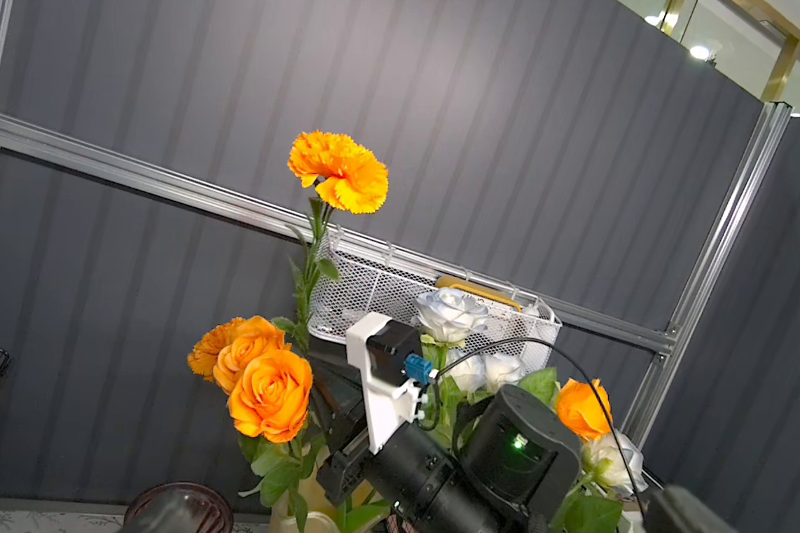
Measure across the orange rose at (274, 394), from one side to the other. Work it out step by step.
Physical size ≈ 5.9 cm
Edge pixels: (237, 385), (308, 403)
Size in pixels = √((308 − 237)² + (403 − 385)²) = 73 px
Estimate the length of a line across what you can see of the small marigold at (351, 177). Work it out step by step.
Physical size ≈ 8.5 cm
Edge pixels: (295, 141), (385, 200)
Size in pixels = √((385 − 295)² + (200 − 141)²) = 108 px
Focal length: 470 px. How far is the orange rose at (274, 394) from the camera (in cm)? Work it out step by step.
Distance from the camera = focal length × physical size ÷ size in pixels = 470 × 5.9 ÷ 73 = 38.0 cm
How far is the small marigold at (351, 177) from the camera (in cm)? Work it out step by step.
Distance from the camera = focal length × physical size ÷ size in pixels = 470 × 8.5 ÷ 108 = 37.0 cm
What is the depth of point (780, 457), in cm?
75.2
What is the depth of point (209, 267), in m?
0.666
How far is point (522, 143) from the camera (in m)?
0.764
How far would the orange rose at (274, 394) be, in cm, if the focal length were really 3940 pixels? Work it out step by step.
Distance from the camera = focal length × physical size ÷ size in pixels = 3940 × 5.9 ÷ 73 = 318.4 cm
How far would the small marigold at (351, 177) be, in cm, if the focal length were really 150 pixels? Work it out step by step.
Distance from the camera = focal length × physical size ÷ size in pixels = 150 × 8.5 ÷ 108 = 11.8 cm
